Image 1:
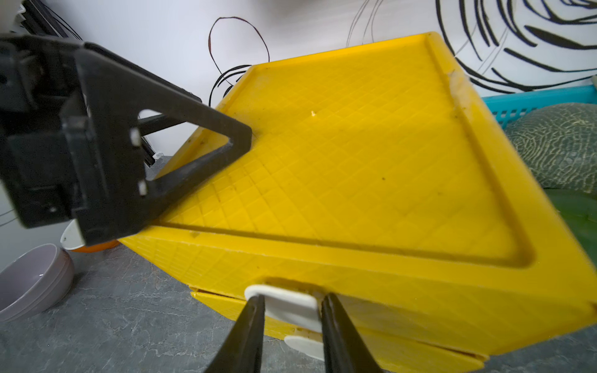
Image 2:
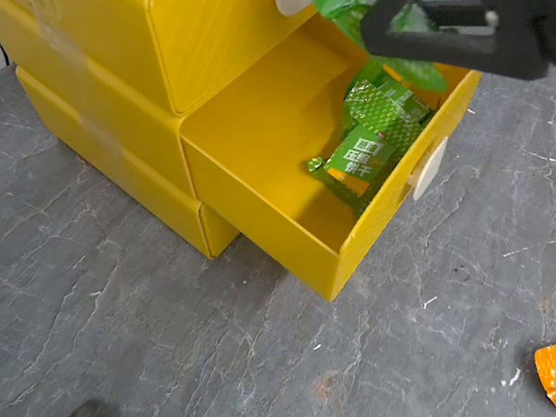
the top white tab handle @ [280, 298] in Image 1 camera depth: 9 centimeters
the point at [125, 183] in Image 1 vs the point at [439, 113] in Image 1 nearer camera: the point at [125, 183] in Image 1
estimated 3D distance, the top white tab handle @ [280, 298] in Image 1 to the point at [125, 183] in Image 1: 8 centimeters
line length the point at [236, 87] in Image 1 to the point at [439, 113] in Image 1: 17 centimeters
